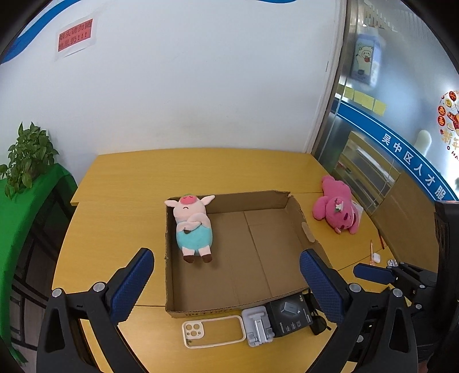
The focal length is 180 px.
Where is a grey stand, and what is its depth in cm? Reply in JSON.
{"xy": [257, 326], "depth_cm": 33.7}
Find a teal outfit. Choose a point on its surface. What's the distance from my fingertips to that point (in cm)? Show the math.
Where the fingertips would meet: at (228, 242), depth ≈ 13.1 cm
Teal outfit: at (195, 238), depth ≈ 42.3 cm
Ahead = object depth - fingertip depth = 42.3 - 13.1 = 29.2 cm
Right of the fingertips ≈ -8.3 cm
Down from the fingertips ≈ 6.9 cm
Distance = sqrt(ahead^2 + right^2 + down^2) = sqrt(29.2^2 + (-8.3)^2 + 6.9^2) = 31.1 cm
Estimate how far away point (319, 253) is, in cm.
46.4
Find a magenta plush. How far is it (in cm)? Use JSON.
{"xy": [338, 209], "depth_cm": 56.6}
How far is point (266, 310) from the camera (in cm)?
37.2
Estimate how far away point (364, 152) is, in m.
0.744
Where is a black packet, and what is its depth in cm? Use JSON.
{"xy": [290, 316], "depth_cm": 33.9}
